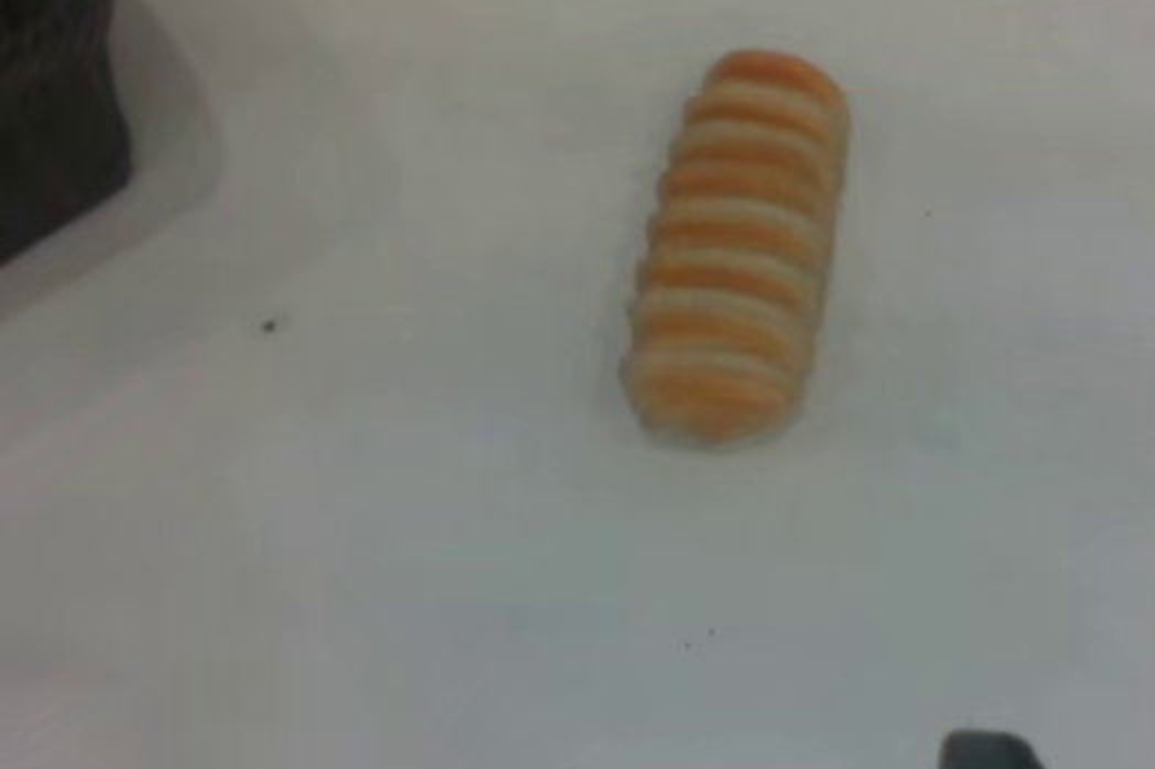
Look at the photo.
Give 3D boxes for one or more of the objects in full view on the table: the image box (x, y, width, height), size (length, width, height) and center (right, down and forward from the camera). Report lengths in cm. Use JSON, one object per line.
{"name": "orange toy bread", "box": [622, 51, 227, 392], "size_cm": [13.5, 6.0, 4.8], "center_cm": [5.7, -4.4, 46.7]}

